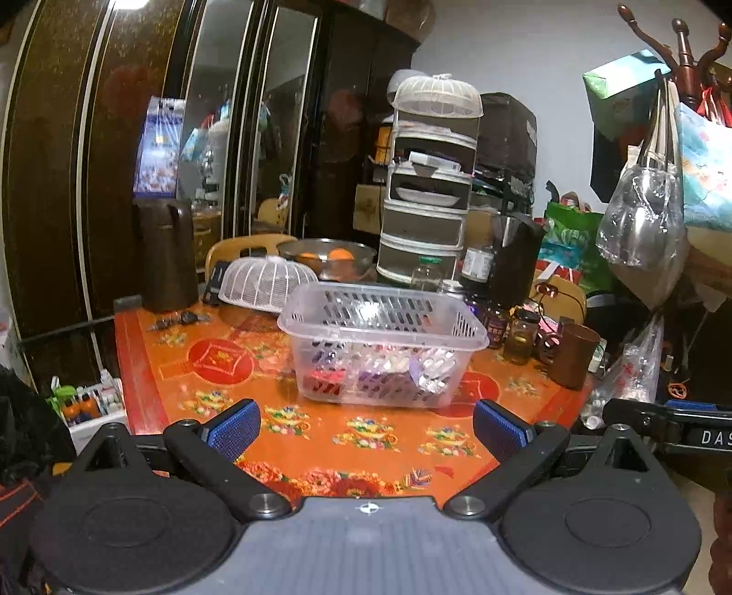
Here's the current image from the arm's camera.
Q1. Along the viewing direction, how far away is the orange patterned table located at x=320, y=430? Answer in a sentence. Write 'missing' for anything that's not in the picture.
A1. The orange patterned table located at x=320, y=430 lies at roughly 0.439 metres from the camera.

Q2. Between the point at x=254, y=131 and the dark kettle located at x=162, y=256, how far is it? Answer in a sentence. Write 'missing' for anything that's not in the picture.
A2. Measured in 3D, the distance from the dark kettle located at x=162, y=256 to the point at x=254, y=131 is 0.799 metres.

Q3. From where this photo was taken, how far away is the point at x=232, y=273? Answer in a sentence.
A3. The camera's distance to the point at x=232, y=273 comes out to 0.669 metres.

Q4. Find the brown mug. Give the pixel, then the depth in m. Write 'missing' for anything that's not in the picture.
A4. x=574, y=354, 0.572 metres

Q5. the point at x=550, y=431 further than 0.2 metres from cam
A5. No

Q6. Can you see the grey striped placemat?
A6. No

